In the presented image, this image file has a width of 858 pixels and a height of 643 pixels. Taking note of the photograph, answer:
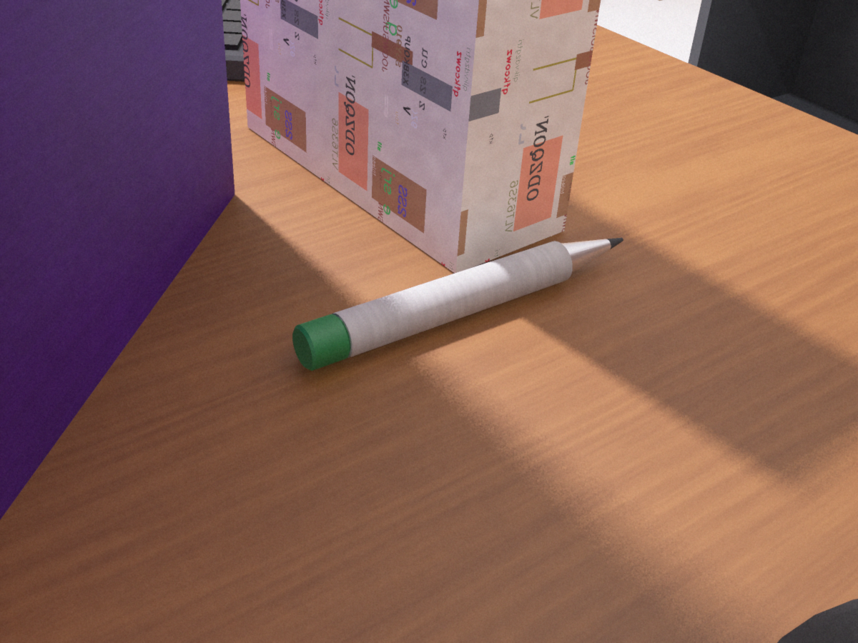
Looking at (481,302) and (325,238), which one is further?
(325,238)

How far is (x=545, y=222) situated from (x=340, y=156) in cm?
9.0

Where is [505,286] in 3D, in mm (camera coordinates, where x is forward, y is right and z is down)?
(343, 27, -12)

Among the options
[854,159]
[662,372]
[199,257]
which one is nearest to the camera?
[662,372]

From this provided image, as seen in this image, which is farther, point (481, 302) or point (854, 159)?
point (854, 159)

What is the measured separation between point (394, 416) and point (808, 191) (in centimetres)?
24.9

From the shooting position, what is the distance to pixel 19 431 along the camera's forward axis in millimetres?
261

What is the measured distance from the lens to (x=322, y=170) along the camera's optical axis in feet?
1.38

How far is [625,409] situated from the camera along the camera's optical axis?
309 millimetres

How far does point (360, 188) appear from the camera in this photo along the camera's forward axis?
0.40m

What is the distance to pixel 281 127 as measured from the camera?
0.44 m

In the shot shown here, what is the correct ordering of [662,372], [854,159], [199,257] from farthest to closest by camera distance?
[854,159] > [199,257] > [662,372]

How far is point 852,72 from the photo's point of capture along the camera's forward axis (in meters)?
1.43

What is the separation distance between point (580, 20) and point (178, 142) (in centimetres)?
14.8

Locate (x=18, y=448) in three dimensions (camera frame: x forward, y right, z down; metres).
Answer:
(0.261, -0.111, 0.034)

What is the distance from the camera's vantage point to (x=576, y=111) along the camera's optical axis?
14.35 inches

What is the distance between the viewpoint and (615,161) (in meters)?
0.46

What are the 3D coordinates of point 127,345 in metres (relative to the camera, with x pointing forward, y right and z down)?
(0.321, -0.100, 0.008)

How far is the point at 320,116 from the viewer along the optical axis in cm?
40.6

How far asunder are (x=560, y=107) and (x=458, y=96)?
48 mm

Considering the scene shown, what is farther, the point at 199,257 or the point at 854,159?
the point at 854,159

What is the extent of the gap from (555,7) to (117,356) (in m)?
0.19

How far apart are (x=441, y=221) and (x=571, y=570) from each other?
153 millimetres
